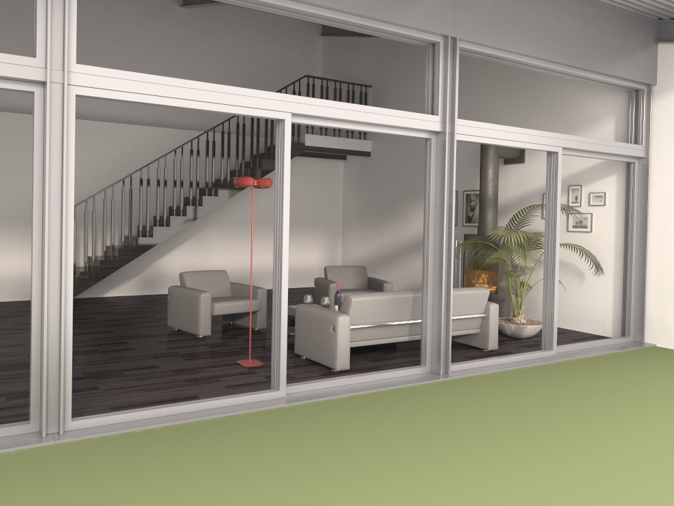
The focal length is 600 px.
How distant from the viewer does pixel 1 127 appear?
30.9 ft

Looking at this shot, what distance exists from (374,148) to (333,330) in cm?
693

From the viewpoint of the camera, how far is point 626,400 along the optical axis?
493 centimetres

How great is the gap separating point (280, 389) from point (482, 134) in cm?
300

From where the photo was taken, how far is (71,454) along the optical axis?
3.56 meters

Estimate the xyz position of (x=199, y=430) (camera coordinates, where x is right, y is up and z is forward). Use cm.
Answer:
(-91, -117, 401)

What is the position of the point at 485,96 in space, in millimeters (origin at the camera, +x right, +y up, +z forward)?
(2319, 2452, 9380)

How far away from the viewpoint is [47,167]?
12.0 ft

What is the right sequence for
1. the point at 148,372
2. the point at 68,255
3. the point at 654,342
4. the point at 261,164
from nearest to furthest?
the point at 68,255 → the point at 148,372 → the point at 654,342 → the point at 261,164

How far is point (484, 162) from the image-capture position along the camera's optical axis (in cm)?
854

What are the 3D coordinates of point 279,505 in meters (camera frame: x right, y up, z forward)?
(-0.28, -1.23, 3.00)

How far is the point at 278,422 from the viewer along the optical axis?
420cm

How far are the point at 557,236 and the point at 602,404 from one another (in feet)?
6.85

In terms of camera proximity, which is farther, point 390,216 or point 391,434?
point 390,216

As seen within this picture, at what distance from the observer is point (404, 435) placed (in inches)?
158

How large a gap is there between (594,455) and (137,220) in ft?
28.7

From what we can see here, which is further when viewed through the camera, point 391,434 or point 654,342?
point 654,342

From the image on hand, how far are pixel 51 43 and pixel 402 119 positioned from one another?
9.06 feet

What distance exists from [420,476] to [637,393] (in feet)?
8.92

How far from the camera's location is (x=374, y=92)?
467 inches

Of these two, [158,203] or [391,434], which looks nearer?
[391,434]

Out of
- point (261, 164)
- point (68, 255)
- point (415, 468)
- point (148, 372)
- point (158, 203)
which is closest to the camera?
point (415, 468)

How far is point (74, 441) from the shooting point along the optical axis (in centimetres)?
376
